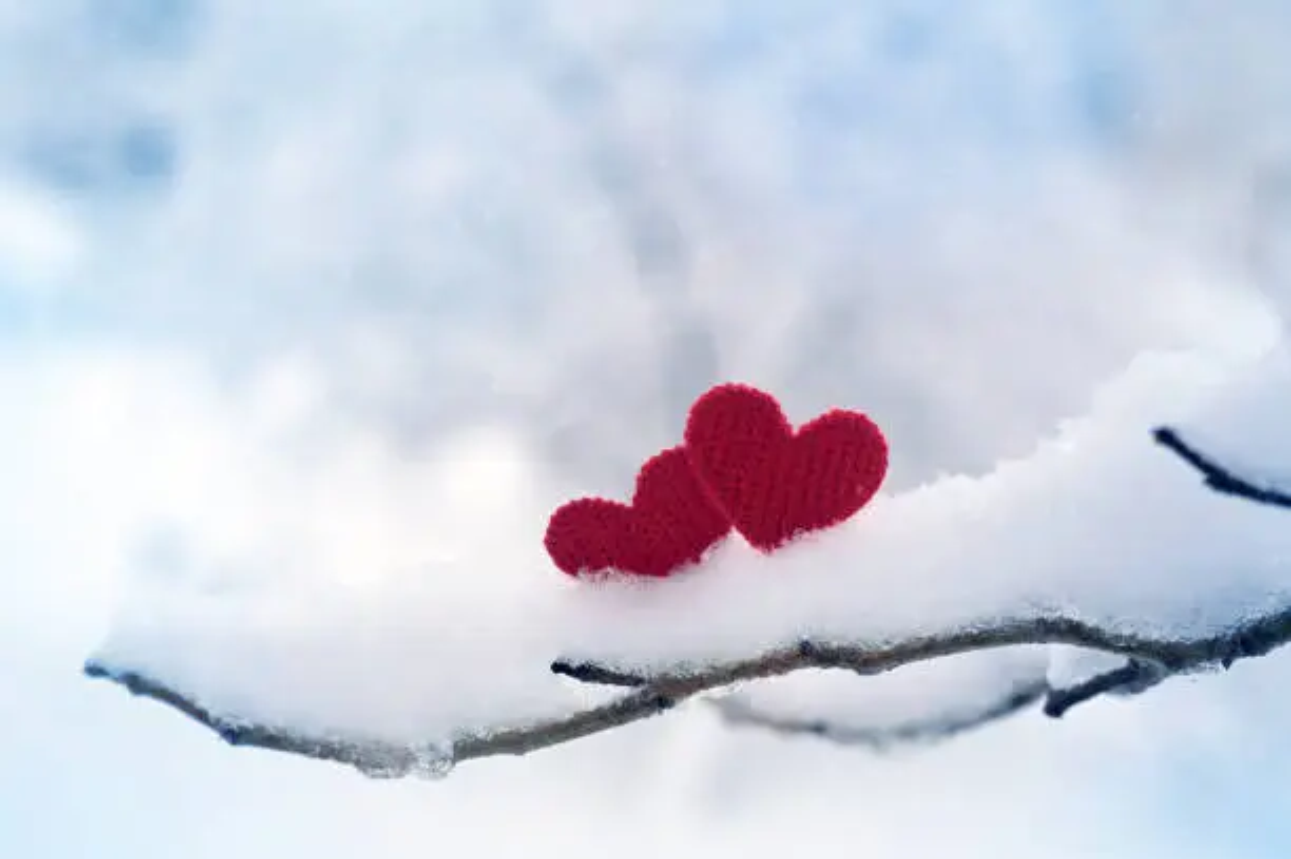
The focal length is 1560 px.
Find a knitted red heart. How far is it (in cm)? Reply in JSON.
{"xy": [781, 463], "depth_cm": 30.2}
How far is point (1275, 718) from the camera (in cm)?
40.8
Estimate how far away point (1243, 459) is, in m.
0.278
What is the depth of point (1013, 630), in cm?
28.7
